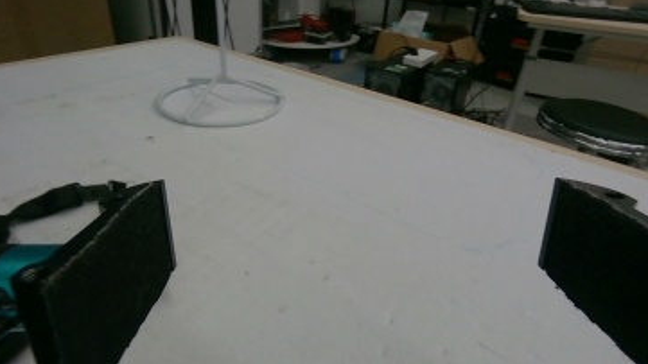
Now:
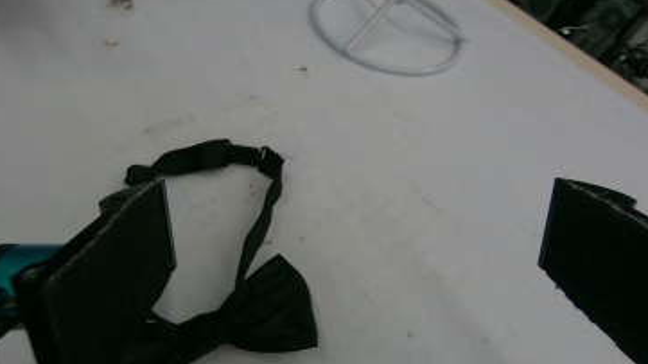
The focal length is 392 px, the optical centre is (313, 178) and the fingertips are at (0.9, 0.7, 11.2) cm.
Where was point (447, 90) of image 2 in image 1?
[272, 127]
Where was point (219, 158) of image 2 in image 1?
[71, 198]
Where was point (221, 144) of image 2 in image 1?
[72, 188]
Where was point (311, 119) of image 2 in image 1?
[157, 164]
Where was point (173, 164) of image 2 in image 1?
[27, 210]
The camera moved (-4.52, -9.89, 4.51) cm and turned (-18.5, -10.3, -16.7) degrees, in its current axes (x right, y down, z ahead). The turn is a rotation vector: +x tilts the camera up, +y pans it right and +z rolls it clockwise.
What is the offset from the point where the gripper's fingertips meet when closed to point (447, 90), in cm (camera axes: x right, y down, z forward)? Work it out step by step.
In image 1: (272, 127)
Lens distortion: small
With the camera's turn undone = (272, 127) rotated by (18.5, 10.3, 16.7) degrees = (380, -11)
Parallax in y = -11 - 90 = -101 px
Pixels from centre = -11 - 178 = -189 px
Depth = (focal length · move down - pixels from centre · move ahead) / parallax = (392 · (-9.89) - (-189) · 4.51) / (-101) = (-3876.88 - (-852.39)) / (-101) = -3024.49 / (-101) = 29.9 cm
Right of the camera = (x - centre x) · depth / focal length = (447 - 313) · 29.9 / 392 = 10.2 cm
Down from the camera = (y - centre y) · depth / focal length = (90 - 178) · 29.9 / 392 = -6.7 cm
Offset = (right, down, depth) - fingertips = (10.2, -6.7, 29.9) - (0.9, 0.7, 11.2) = (9.3, -7.4, 18.7) cm
Between the fingers? no
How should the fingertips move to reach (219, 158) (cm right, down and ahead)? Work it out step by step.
In image 1: (71, 198)
Lens distortion: small
With the camera's turn undone = (71, 198) rotated by (18.5, 10.3, 16.7) degrees = (170, 14)
Parallax in y = 14 - 158 = -144 px
Pixels from centre = 14 - 178 = -164 px
Depth = (focal length · move down - pixels from centre · move ahead) / parallax = (392 · (-9.89) - (-164) · 4.51) / (-144) = (-3876.88 - (-739.64)) / (-144) = -3137.24 / (-144) = 21.8 cm
Right of the camera = (x - centre x) · depth / focal length = (219 - 313) · 21.8 / 392 = -5.2 cm
Down from the camera = (y - centre y) · depth / focal length = (158 - 178) · 21.8 / 392 = -1.1 cm
Offset = (right, down, depth) - fingertips = (-5.2, -1.1, 21.8) - (0.9, 0.7, 11.2) = (-6.1, -1.8, 10.6) cm
Between the fingers? no
